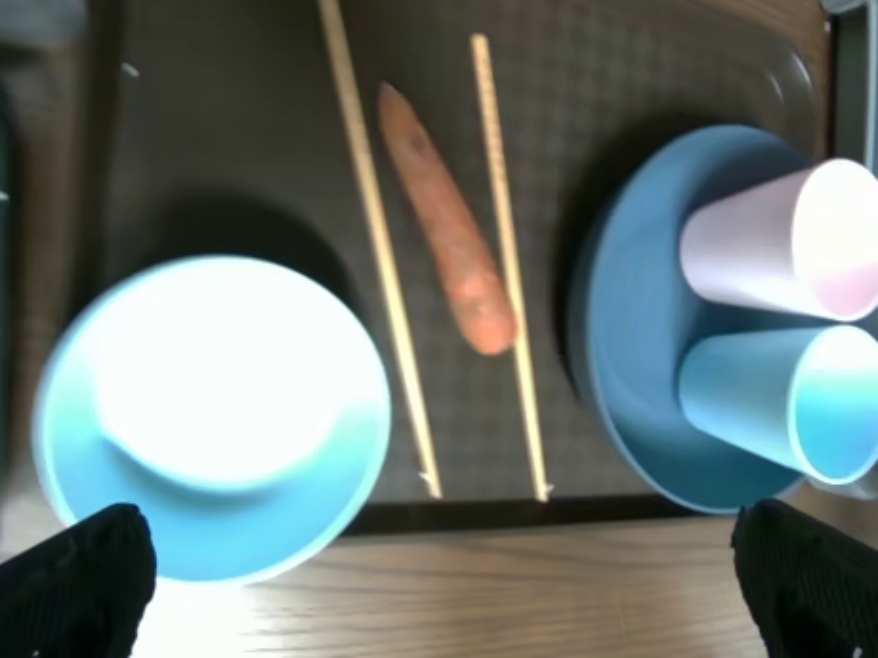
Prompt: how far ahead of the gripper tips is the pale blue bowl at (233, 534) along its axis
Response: 10.7 centimeters

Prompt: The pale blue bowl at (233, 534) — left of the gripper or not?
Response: Yes

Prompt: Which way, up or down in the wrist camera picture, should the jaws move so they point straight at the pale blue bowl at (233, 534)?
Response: Down

